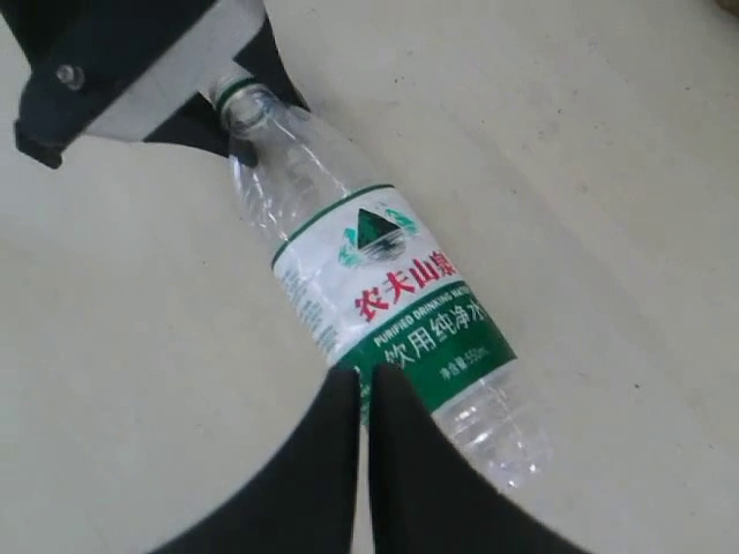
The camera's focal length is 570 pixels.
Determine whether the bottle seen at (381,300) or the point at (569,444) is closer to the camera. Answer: The bottle seen at (381,300) is the nearer one.
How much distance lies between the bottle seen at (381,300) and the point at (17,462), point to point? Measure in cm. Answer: They're about 25.6 cm apart.
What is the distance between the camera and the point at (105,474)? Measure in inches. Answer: Roughly 12.0 in from the viewpoint.
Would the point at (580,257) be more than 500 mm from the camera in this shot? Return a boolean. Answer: false
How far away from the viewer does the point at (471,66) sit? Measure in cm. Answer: It's 29.3 cm away.
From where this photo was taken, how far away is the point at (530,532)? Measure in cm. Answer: Its depth is about 6.3 cm.
